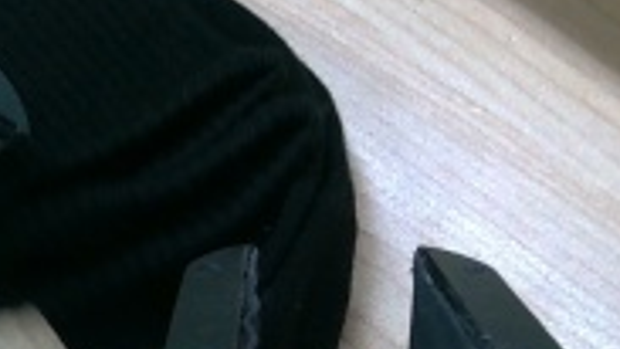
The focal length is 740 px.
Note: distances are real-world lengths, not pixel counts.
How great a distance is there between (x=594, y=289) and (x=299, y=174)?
62 millimetres

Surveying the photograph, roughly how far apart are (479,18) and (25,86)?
11.0 cm

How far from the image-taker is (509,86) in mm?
164

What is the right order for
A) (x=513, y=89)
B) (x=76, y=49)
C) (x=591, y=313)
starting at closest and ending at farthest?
(x=591, y=313) → (x=513, y=89) → (x=76, y=49)

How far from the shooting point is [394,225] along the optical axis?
6.22 inches

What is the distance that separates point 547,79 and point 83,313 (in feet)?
0.37

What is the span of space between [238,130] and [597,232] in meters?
0.07

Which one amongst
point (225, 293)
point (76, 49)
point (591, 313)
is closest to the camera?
point (225, 293)

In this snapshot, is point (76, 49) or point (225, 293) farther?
point (76, 49)

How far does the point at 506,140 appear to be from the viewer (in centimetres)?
16.0

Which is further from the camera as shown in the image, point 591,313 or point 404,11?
point 404,11

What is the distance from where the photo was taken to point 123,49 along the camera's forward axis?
18.2 cm

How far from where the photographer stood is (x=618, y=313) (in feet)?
0.46

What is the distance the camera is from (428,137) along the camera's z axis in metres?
0.16

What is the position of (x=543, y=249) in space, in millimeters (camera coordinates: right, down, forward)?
(47, 15, 149)

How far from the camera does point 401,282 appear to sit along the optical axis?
5.99 inches

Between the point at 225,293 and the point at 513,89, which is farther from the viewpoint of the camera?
the point at 513,89

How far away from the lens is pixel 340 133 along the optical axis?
0.17 meters

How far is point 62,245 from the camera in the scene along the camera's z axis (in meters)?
0.17

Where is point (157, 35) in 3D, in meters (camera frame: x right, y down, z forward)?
(-0.037, -0.033, 0.182)

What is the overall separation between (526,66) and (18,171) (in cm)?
11.8

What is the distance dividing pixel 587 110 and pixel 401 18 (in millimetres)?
47

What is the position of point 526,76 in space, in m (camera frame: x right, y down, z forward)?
(0.046, -0.021, 0.165)
